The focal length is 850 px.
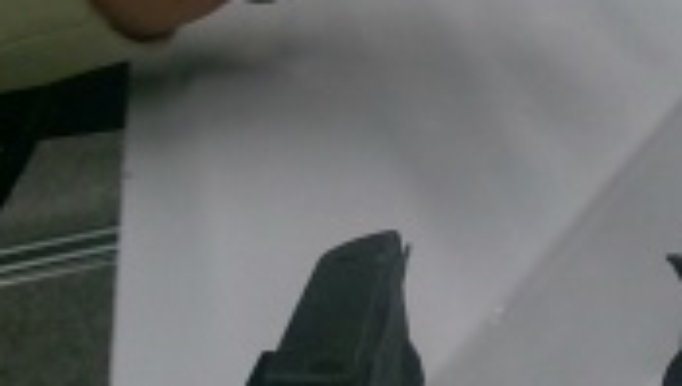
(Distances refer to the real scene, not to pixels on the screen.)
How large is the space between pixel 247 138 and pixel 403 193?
6.0cm

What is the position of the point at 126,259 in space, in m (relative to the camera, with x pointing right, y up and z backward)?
(-0.057, -0.019, -0.242)

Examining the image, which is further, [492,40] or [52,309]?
[52,309]

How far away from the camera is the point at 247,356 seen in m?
0.21

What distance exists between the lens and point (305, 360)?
2.97 inches

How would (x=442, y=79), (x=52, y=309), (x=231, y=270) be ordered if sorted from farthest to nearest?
1. (x=52, y=309)
2. (x=442, y=79)
3. (x=231, y=270)

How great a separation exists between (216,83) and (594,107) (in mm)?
132

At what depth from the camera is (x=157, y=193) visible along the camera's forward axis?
264mm

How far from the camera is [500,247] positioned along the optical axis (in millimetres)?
224

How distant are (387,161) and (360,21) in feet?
0.30

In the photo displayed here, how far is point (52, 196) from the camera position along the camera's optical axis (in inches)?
56.49

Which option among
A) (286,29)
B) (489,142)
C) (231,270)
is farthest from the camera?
(286,29)

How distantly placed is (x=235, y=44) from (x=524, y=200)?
142 mm

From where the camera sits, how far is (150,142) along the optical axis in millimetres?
286

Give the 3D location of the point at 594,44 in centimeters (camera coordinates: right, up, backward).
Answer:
(9.1, 5.4, -29.9)

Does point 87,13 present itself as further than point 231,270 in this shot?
Yes

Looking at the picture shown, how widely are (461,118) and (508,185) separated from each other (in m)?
0.04

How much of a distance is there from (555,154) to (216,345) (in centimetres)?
11.4

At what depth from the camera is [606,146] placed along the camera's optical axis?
252mm

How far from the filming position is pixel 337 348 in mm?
76

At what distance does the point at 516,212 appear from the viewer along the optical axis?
23.3cm

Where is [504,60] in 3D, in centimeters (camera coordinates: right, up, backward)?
(5.8, 4.7, -29.9)
